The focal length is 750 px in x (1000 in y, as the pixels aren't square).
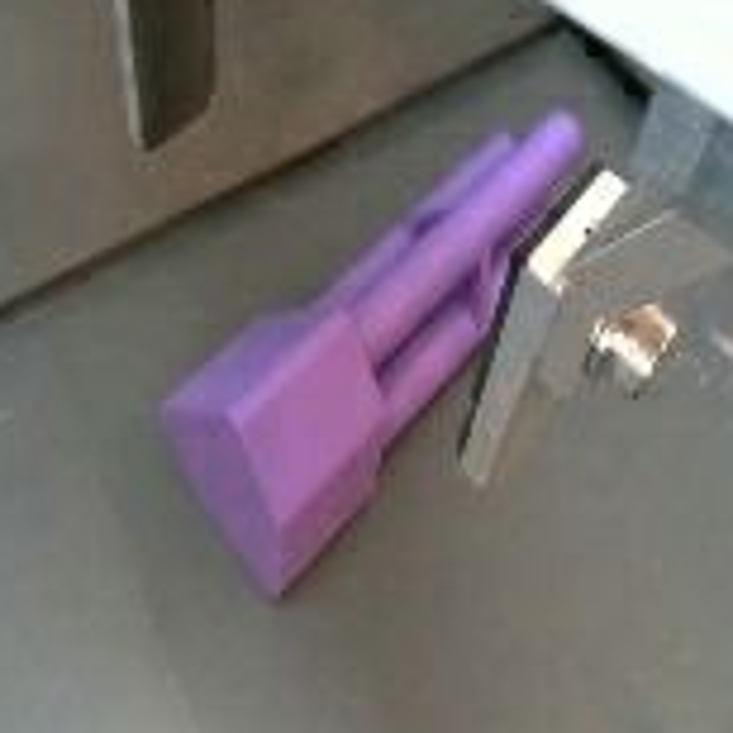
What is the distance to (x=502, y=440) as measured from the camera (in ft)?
0.434

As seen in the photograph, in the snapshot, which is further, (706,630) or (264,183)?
(264,183)

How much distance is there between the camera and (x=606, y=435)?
0.257 m

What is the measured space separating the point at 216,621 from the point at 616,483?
0.131 metres

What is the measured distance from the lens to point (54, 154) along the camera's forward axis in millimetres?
249

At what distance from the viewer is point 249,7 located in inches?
10.86

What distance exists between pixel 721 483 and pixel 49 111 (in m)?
0.241

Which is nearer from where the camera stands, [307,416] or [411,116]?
[307,416]

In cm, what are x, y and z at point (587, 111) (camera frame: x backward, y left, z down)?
(-32.8, -9.1, -8.0)

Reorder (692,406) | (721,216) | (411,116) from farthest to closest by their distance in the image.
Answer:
1. (411,116)
2. (692,406)
3. (721,216)

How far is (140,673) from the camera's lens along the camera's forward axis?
20.5cm

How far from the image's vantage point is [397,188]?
0.299m

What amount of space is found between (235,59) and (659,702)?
0.695 feet

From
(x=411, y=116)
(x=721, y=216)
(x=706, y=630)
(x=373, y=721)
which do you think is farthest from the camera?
(x=411, y=116)

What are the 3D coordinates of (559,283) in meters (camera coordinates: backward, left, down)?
(-0.111, -0.027, -0.009)

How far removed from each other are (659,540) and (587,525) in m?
0.022

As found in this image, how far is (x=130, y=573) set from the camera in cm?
21.8

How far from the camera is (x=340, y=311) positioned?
200 millimetres

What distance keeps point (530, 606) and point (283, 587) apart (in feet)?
0.245

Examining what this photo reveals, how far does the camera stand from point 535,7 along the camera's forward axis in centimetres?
33.8

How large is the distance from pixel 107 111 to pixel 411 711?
18.1 centimetres

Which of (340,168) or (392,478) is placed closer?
(392,478)

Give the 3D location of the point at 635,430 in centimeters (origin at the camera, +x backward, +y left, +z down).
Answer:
(-26.0, -8.8, 1.6)
